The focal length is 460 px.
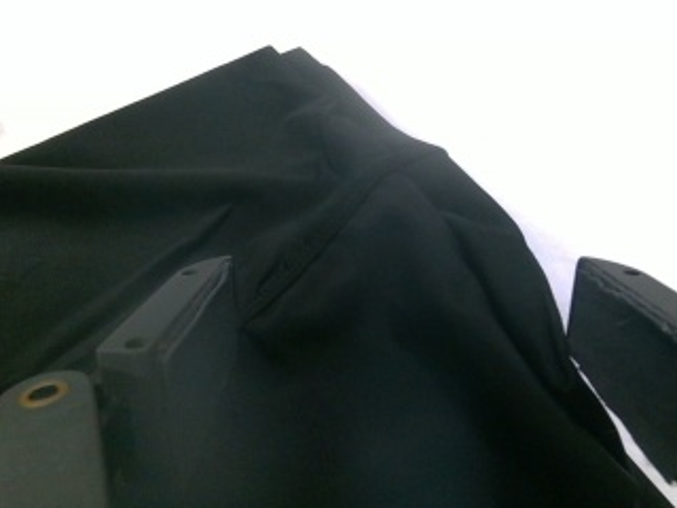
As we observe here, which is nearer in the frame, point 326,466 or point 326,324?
point 326,466

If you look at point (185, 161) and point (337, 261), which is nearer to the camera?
point (337, 261)

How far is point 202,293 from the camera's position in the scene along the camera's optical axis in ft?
0.27

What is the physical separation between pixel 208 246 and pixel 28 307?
2.58 inches

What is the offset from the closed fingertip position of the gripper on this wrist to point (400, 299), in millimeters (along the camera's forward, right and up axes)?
(35, 6, -8)

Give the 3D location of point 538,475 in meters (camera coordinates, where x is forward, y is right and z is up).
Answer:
(0.098, 0.044, -0.048)

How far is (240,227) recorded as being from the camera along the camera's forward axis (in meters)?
0.18

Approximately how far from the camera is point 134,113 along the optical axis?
219mm

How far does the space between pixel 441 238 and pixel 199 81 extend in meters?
0.15

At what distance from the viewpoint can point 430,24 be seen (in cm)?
25.1

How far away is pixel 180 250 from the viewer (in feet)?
0.58

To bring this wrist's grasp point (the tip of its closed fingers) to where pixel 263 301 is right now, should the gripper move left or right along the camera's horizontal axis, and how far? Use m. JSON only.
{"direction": "left", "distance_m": 0.041}

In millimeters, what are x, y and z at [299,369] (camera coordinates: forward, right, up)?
(141, -12, -35)

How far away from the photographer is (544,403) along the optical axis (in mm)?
105

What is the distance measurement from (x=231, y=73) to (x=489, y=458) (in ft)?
0.68

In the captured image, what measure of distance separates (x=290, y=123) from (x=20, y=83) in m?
0.17

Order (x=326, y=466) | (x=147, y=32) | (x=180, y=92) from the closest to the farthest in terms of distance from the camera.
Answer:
(x=326, y=466), (x=180, y=92), (x=147, y=32)

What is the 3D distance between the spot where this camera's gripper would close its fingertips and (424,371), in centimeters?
3.2

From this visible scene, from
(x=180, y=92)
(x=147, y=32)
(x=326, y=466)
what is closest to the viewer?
(x=326, y=466)

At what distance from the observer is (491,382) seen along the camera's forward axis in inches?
4.50

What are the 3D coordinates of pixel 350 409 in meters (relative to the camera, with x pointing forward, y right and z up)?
(0.120, 0.003, -0.041)

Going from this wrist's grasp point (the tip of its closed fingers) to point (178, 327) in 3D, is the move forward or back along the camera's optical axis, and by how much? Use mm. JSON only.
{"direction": "back", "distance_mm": 40}

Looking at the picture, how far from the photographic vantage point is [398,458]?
105 mm

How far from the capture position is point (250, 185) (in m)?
0.19

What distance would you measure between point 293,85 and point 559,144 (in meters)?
0.13

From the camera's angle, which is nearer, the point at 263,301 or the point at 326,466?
the point at 326,466

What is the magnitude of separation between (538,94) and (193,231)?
0.17 m
